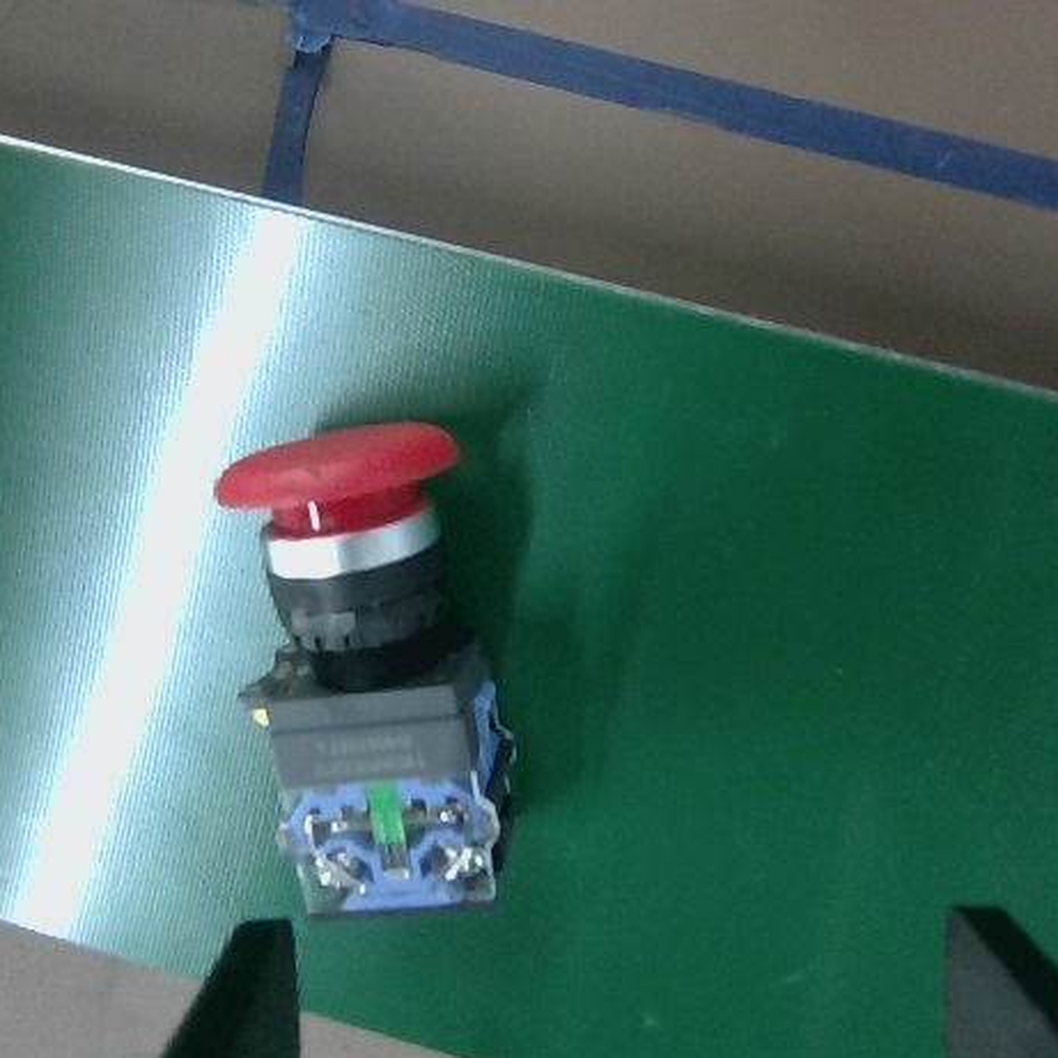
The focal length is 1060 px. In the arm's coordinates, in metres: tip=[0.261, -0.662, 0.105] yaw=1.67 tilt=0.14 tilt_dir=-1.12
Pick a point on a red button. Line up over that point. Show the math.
Red button: pixel (349, 480)
Spot straight below the gripper: (627, 847)
Error right in the image ≈ -0.039 m
Error up in the image ≈ 0.070 m
Image right, in the arm's axes = (cos(yaw), sin(yaw)) = (cos(1.67), sin(1.67)) = (-0.099, 0.995)
Image up, in the arm's axes = (-sin(yaw), cos(yaw)) = (-0.995, -0.099)
Move = error right · image right + error up · image up = -0.039 · (-0.099, 0.995) + 0.070 · (-0.995, -0.099) = (-0.066, -0.046) m
Goal = tip + move = (0.261, -0.662) + (-0.066, -0.046) = (0.195, -0.708) m
Distance to move = √((-0.066)² + (-0.046)²) = 0.080 m
Lined up already (within 0.02 m)? 0.080 ≥ 0.02, so no
